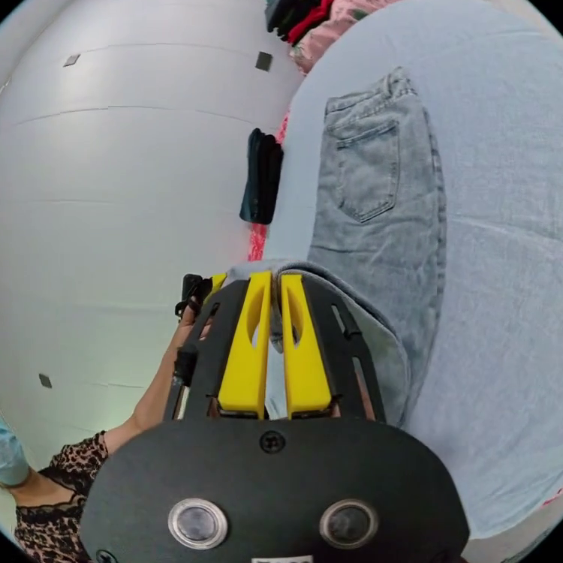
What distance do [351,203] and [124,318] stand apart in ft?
4.282

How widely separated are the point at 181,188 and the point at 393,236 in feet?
3.575

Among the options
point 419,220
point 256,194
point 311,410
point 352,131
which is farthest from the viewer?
point 256,194

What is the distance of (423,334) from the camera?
0.230m

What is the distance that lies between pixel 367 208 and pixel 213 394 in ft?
1.172

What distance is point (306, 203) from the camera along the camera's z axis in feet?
1.831

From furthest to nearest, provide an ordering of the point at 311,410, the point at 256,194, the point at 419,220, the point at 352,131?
1. the point at 256,194
2. the point at 352,131
3. the point at 419,220
4. the point at 311,410

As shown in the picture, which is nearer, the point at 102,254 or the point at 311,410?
the point at 311,410

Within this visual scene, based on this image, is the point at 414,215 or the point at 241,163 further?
the point at 241,163

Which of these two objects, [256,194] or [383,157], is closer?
[383,157]

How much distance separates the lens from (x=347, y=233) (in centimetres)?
37.5

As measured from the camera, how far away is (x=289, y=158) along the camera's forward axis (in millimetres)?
712

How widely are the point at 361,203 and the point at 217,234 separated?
933 millimetres

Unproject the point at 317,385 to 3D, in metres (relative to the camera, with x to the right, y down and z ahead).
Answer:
(0.012, 0.035, 0.065)

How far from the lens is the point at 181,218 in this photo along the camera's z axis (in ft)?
3.360

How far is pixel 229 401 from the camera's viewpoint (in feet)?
0.194

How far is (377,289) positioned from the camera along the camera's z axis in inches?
12.14

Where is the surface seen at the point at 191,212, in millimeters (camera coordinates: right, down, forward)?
(-489, -381, 1036)

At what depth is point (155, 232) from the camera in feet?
3.249

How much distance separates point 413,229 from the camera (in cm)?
25.1

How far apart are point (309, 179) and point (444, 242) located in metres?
0.436

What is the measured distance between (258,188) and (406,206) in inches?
24.80

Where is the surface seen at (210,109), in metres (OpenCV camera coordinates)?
(-0.401, -0.993, 0.916)
